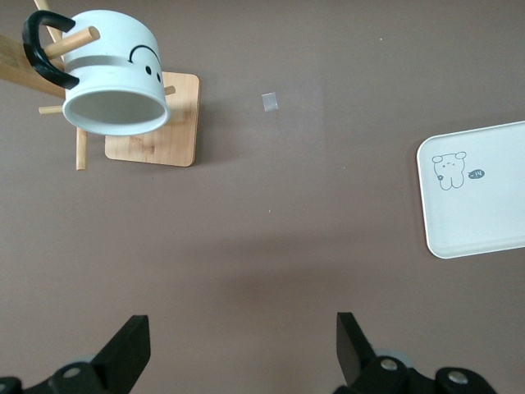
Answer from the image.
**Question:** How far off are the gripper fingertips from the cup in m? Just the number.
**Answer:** 0.213

